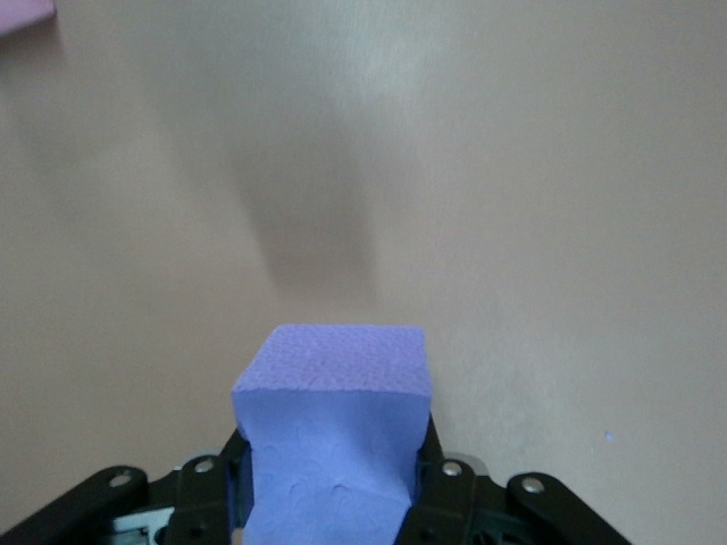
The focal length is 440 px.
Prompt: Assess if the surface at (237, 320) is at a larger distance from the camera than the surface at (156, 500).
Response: Yes.

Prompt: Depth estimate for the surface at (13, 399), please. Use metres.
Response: About 0.322 m.

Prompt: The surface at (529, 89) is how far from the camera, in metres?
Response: About 0.260 m.

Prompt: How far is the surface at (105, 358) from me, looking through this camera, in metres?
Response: About 0.310 m.

